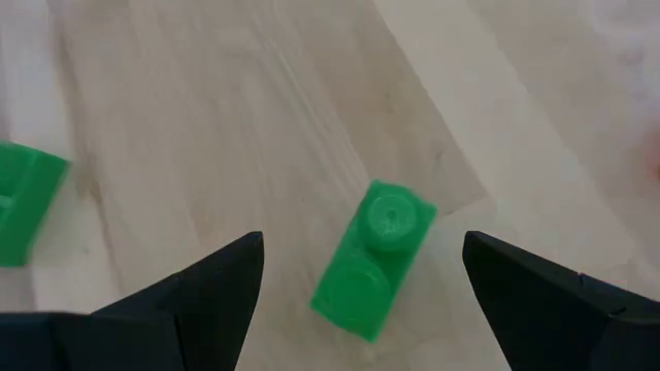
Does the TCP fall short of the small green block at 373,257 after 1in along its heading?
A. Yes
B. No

B. No

